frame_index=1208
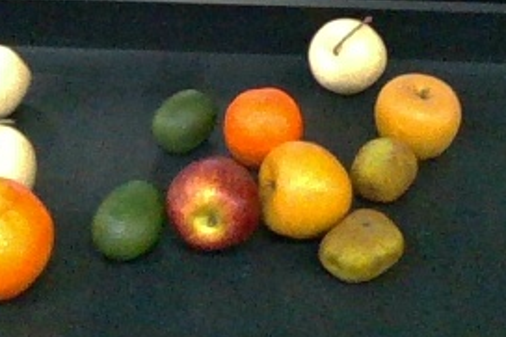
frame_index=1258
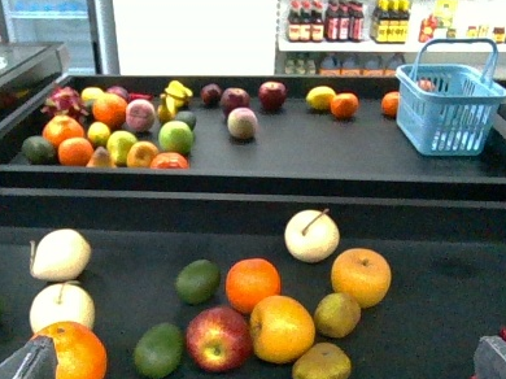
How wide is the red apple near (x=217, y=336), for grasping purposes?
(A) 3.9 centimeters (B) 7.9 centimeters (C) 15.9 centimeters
B
